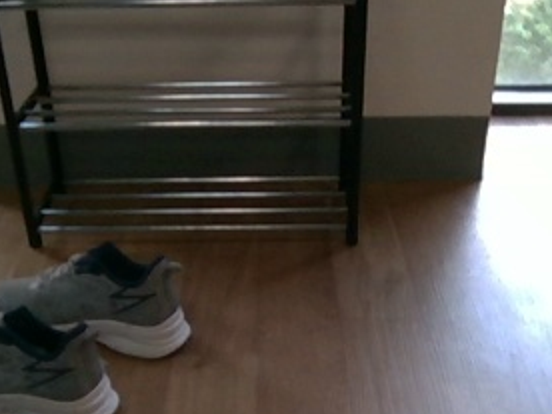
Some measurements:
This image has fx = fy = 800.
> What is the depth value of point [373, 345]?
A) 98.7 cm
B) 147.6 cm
A
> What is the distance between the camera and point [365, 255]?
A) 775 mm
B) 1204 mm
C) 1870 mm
B
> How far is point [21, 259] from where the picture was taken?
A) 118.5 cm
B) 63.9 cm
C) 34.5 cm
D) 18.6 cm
A
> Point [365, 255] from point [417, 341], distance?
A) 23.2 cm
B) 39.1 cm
A
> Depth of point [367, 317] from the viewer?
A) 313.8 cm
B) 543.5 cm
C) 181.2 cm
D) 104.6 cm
D
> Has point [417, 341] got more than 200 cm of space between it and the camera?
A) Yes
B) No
B
